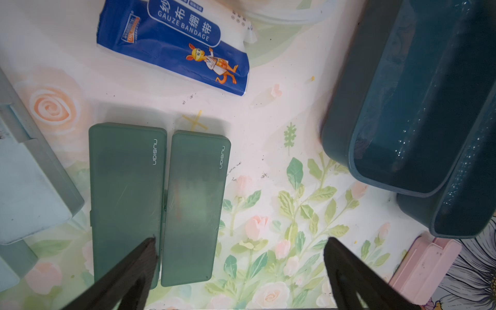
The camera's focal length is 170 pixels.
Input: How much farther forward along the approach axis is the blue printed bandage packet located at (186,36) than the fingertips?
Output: 5.1 inches
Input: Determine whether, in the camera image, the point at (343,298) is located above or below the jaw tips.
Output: below
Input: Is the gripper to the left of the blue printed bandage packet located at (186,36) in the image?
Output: no
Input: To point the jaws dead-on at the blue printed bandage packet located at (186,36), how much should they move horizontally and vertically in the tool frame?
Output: left 2.1 inches; up 4.1 inches
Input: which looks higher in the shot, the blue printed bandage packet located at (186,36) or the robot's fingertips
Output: the blue printed bandage packet located at (186,36)
